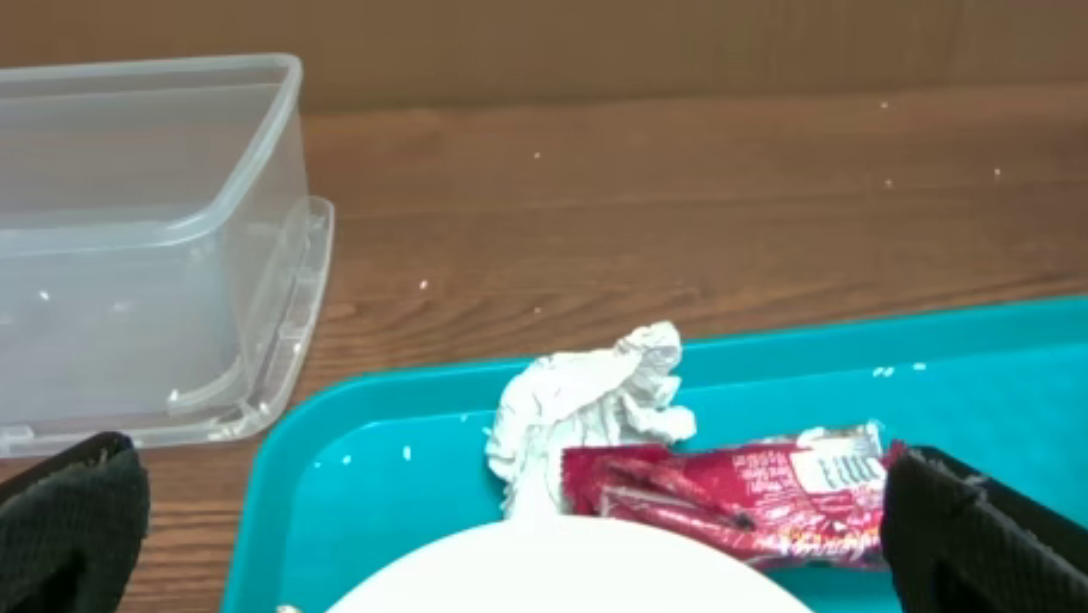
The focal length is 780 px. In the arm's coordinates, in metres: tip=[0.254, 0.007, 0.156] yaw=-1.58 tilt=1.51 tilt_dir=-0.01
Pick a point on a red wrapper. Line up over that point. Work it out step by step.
Red wrapper: at (771, 499)
Going straight down, the gripper lands: below the picture
Gap right in the picture ≈ 0.086 m
Gap up in the picture ≈ 0.119 m
Picture right, in the arm's axes = (cos(yaw), sin(yaw)) = (cos(-1.58), sin(-1.58)) = (-0.009, -1.000)
Picture up, in the arm's axes = (-sin(yaw), cos(yaw)) = (1.000, -0.009)
Move = gap right · picture right + gap up · picture up = 0.086 · (-0.009, -1.000) + 0.119 · (1.000, -0.009) = (0.118, -0.087) m
Target = tip + move = (0.254, 0.007) + (0.118, -0.087) = (0.372, -0.080) m
Length of the move = √(0.118² + (-0.087)²) = 0.147 m
Lined up before the move (within 0.02 m)? 0.147 ≥ 0.02, so no
